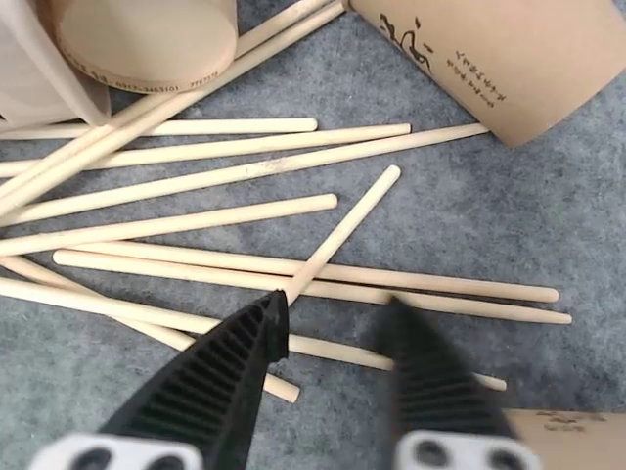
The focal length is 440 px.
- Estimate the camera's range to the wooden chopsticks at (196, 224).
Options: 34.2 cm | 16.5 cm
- 16.5 cm
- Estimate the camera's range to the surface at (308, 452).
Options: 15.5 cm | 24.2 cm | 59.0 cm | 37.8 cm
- 15.5 cm
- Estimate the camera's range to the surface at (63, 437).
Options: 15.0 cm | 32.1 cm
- 15.0 cm
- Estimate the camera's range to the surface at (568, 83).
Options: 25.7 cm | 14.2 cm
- 14.2 cm
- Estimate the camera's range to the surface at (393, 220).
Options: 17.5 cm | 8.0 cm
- 17.5 cm
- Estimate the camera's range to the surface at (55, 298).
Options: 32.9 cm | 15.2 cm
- 15.2 cm
